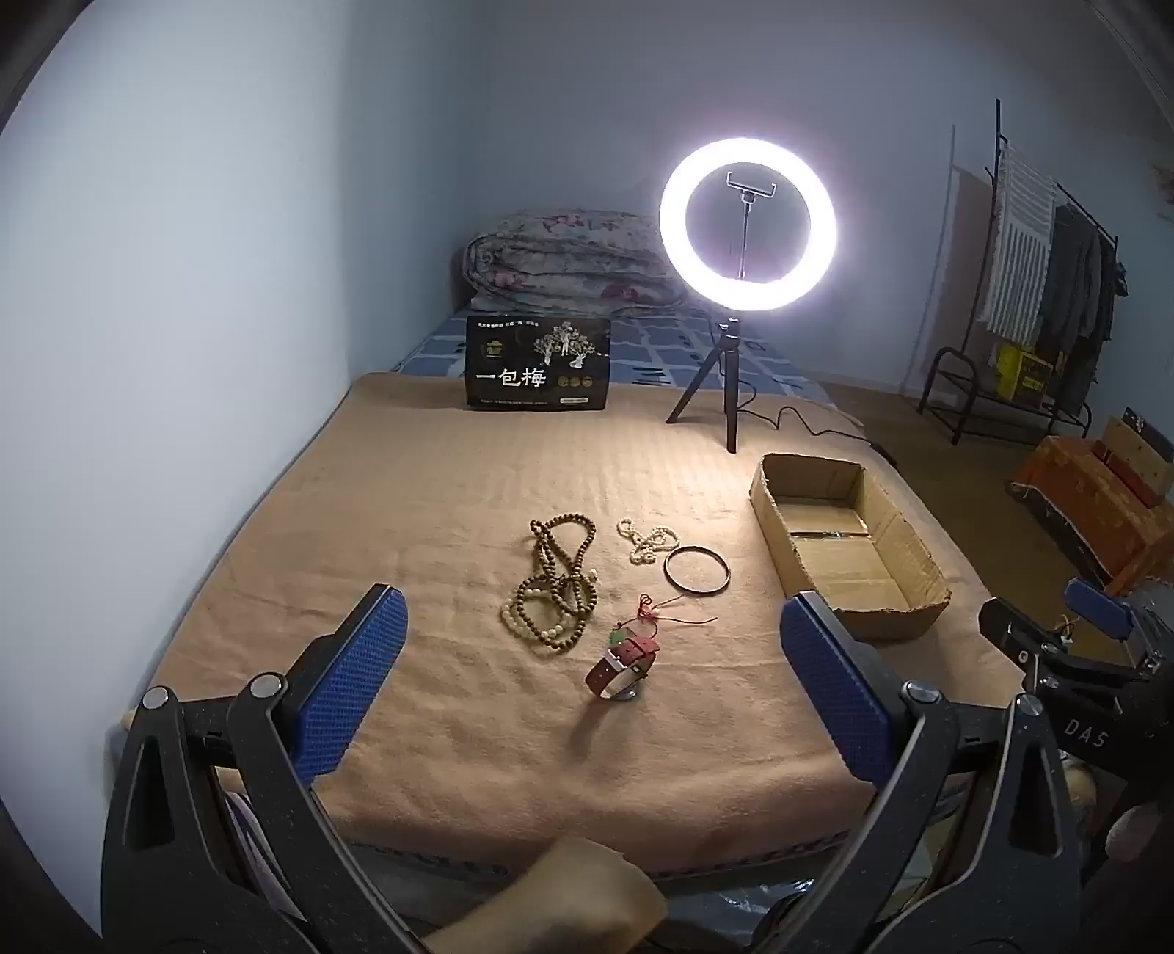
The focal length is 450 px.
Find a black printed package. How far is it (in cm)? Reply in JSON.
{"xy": [538, 362], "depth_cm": 71.1}
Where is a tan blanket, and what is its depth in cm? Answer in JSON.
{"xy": [454, 734], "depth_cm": 28.6}
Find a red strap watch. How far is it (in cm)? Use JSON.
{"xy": [623, 665], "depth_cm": 30.1}
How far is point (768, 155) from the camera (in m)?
0.482
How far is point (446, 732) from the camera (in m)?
0.286
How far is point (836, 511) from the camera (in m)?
0.540
